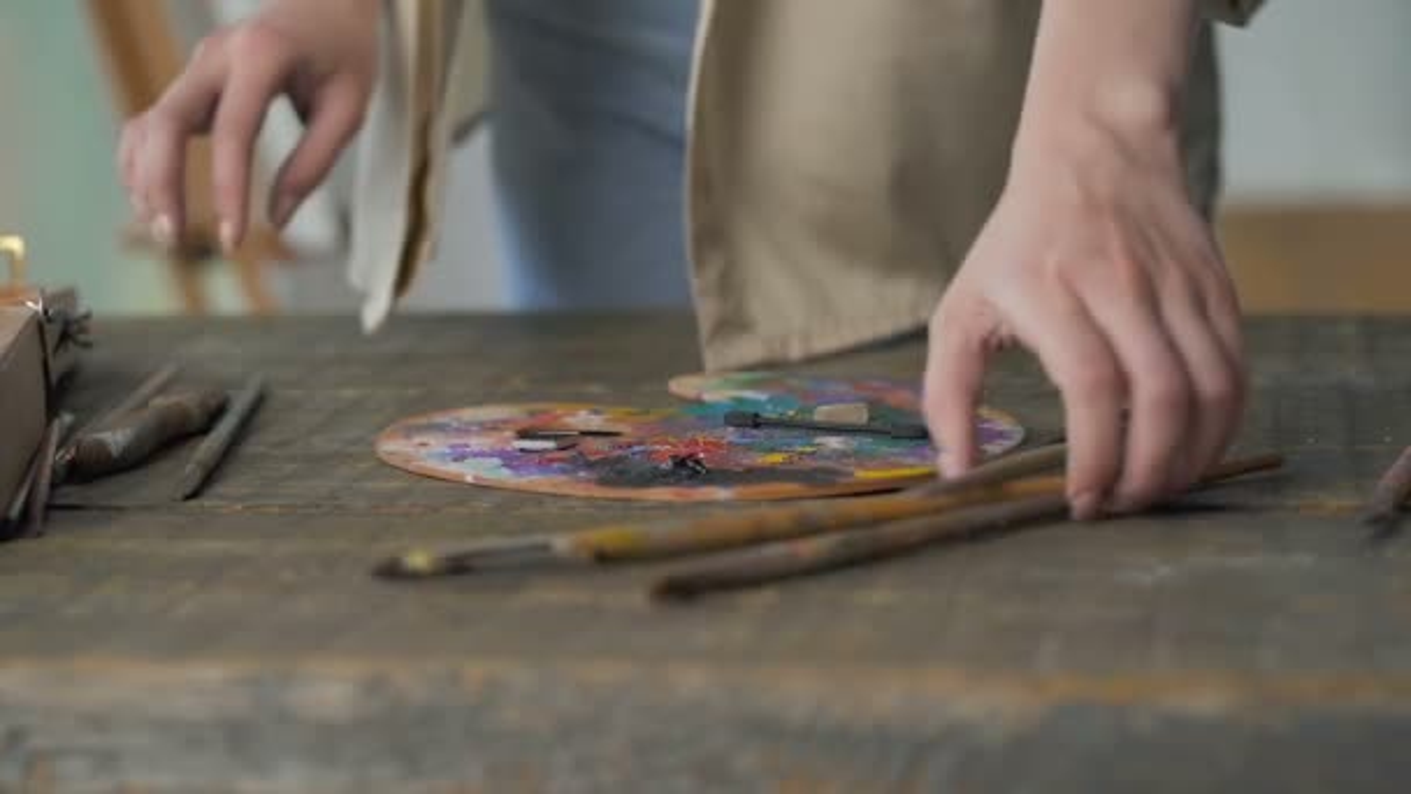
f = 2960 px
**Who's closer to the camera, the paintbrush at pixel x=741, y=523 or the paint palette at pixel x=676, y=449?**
The paintbrush.

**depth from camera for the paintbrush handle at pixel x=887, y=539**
Around 99.3 centimetres.

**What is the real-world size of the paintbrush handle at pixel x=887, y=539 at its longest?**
Around 21.4 centimetres.

